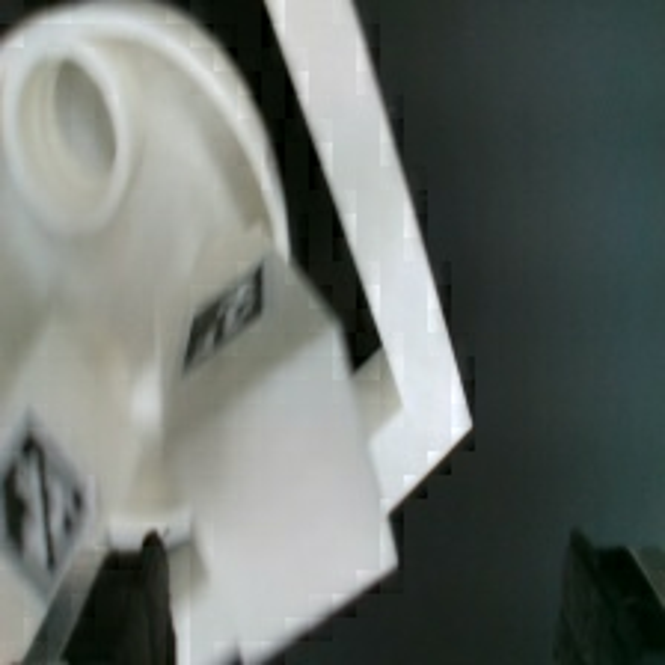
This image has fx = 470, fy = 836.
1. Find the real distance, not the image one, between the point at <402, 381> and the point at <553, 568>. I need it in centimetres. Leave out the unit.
12.4
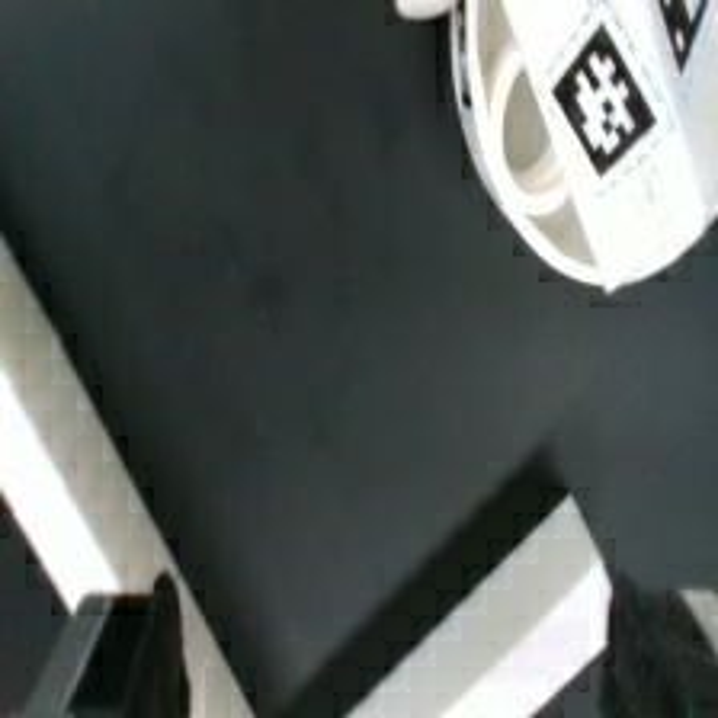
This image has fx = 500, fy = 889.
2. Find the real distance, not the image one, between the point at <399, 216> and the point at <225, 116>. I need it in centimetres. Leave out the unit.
6.8
